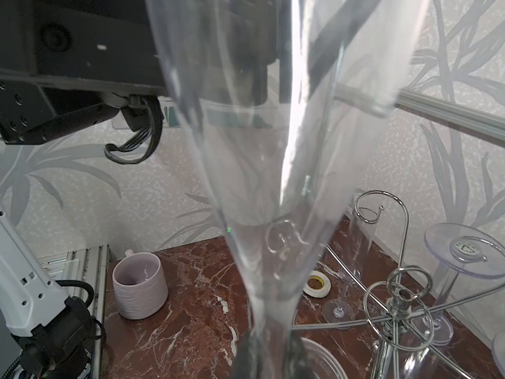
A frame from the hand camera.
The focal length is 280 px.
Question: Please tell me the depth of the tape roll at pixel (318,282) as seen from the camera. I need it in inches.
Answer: Approximately 27 inches

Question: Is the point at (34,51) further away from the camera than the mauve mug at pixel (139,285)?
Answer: Nope

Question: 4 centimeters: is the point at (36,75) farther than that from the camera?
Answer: Yep

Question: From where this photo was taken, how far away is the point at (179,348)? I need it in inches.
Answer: Approximately 21 inches

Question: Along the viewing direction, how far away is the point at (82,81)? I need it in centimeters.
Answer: Approximately 9 centimeters

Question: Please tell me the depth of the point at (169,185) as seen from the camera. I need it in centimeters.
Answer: Approximately 77 centimeters

